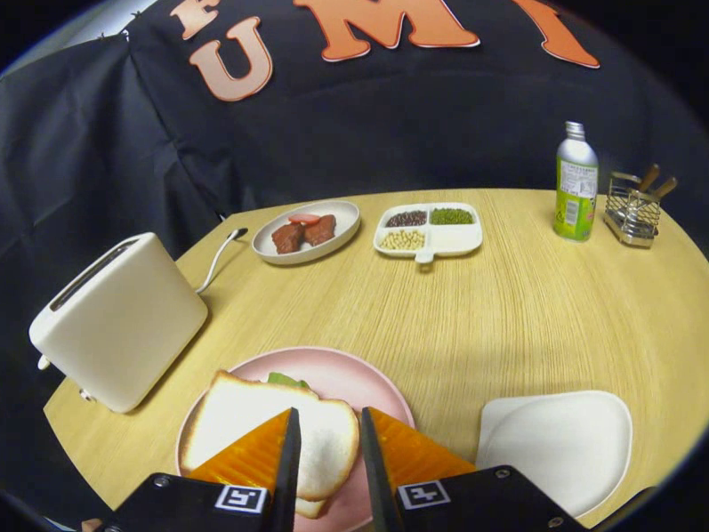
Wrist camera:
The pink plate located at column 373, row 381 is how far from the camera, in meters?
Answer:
approximately 0.217 meters
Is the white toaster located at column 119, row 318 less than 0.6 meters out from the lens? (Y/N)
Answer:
Y
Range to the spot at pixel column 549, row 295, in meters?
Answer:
approximately 0.274 meters
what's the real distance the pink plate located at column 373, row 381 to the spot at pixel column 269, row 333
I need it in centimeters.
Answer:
approximately 17.2 centimeters
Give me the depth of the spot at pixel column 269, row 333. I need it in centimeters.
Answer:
approximately 33.8 centimeters
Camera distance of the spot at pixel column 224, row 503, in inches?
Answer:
approximately 1.8 inches
